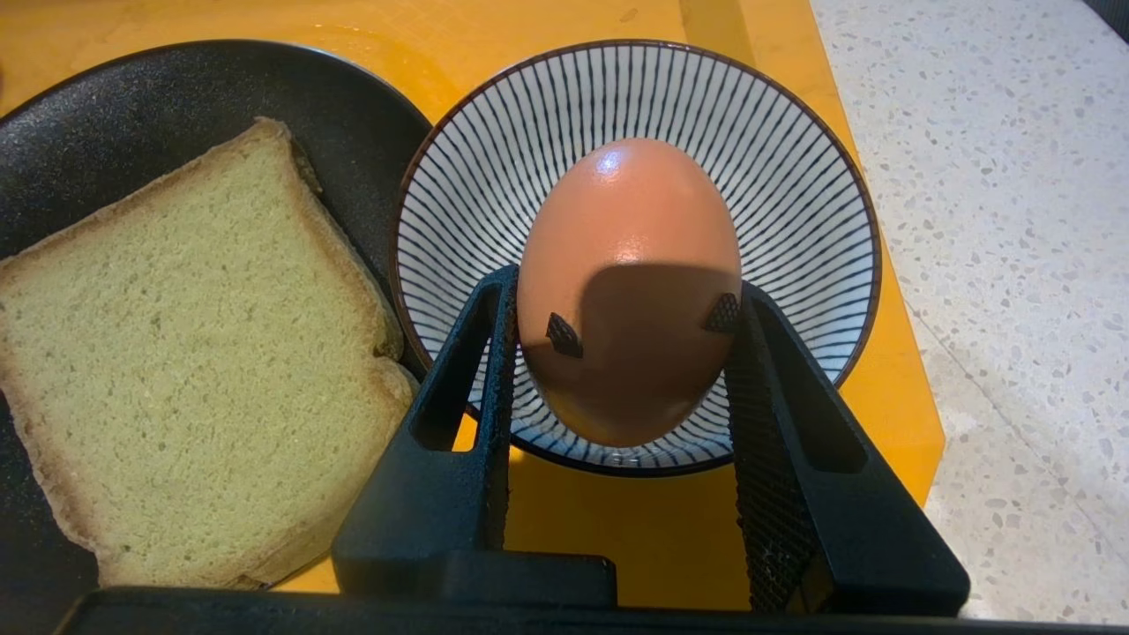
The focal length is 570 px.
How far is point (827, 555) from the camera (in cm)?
6.8
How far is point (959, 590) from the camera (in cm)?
6.6
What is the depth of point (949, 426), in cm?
18.2
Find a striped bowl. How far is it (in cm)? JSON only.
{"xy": [794, 176], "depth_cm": 15.4}
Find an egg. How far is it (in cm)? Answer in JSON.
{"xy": [627, 282], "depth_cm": 9.5}
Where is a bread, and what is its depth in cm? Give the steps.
Position in the image: (195, 352)
Opposite edges: (36, 480), (378, 289)
Size in pixels = sqrt((378 - 36)^2 + (480 - 289)^2) = 392 px
Real size ≈ 10.5 cm
Depth = focal length * real size / size in pixels = 570 * 10.5 / 392 = 15.3 cm
